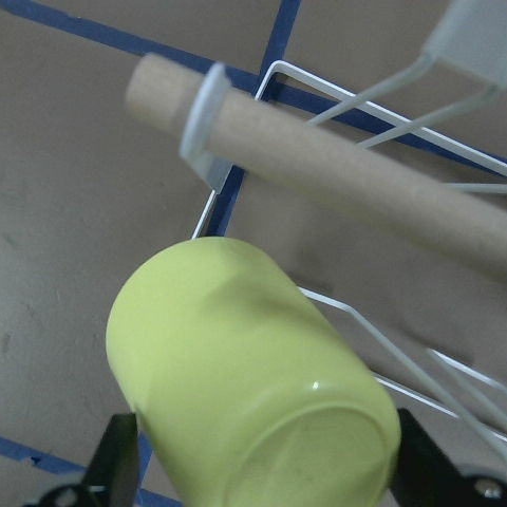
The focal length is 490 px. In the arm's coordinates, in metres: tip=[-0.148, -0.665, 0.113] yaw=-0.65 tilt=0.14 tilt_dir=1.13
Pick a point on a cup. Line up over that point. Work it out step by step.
Cup: at (240, 370)
Where the gripper would land: (256, 430)
Error right in the image: about -0.005 m
Error up in the image: about 0.029 m
Image right, in the arm's axes = (cos(yaw), sin(yaw)) = (cos(-0.65), sin(-0.65)) = (0.796, -0.605)
Image up, in the arm's axes = (-sin(yaw), cos(yaw)) = (0.605, 0.796)
Move = error right * image right + error up * image up = -0.005 * (0.796, -0.605) + 0.029 * (0.605, 0.796) = (0.014, 0.026) m
New position = tip + move = (-0.148, -0.665) + (0.014, 0.026) = (-0.134, -0.639) m
Length of the move = sqrt(0.014^2 + 0.026^2) = 0.030 m
Lined up already (within 0.02 m)? 0.030 >= 0.02, so no
